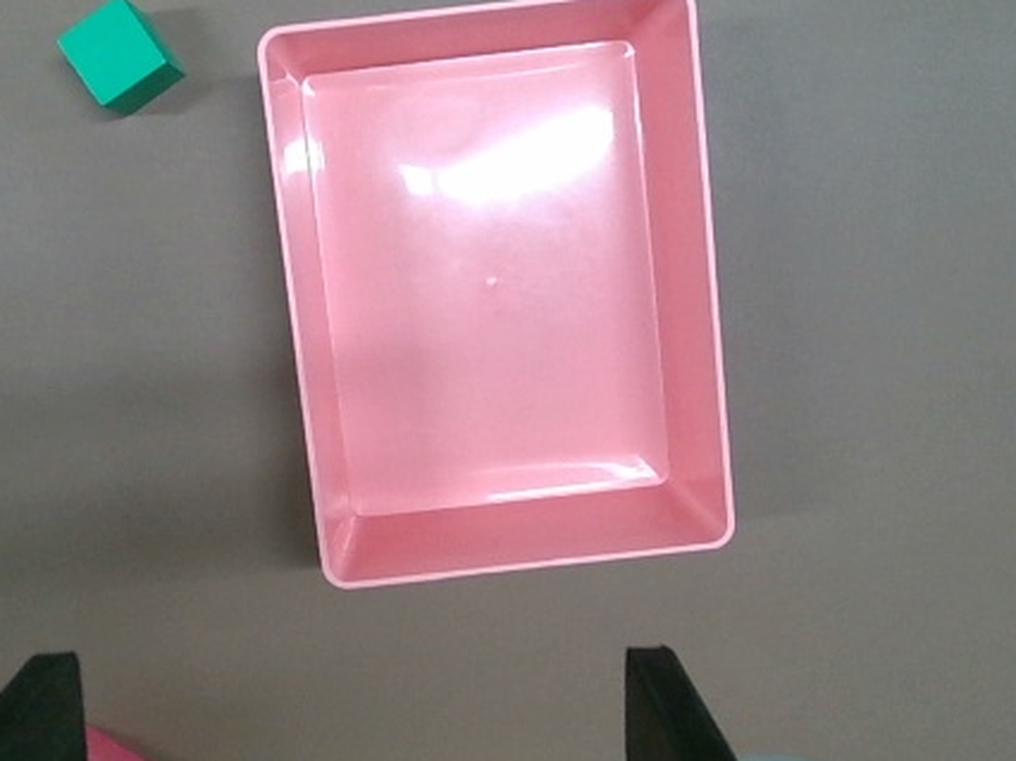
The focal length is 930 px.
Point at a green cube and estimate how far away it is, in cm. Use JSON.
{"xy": [115, 51], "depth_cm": 54.5}
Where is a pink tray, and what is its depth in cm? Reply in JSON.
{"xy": [492, 168], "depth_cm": 59.8}
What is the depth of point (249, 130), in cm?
59.7
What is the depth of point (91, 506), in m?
0.630
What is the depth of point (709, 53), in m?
0.589
